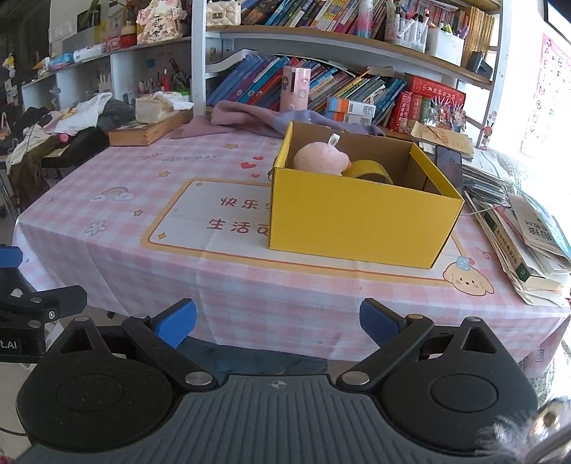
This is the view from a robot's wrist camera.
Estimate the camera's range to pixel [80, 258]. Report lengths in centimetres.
Roughly 36.4 centimeters from the viewpoint.

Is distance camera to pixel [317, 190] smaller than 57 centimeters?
Yes

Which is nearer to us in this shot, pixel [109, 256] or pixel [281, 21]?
Pixel [109, 256] sits closer.

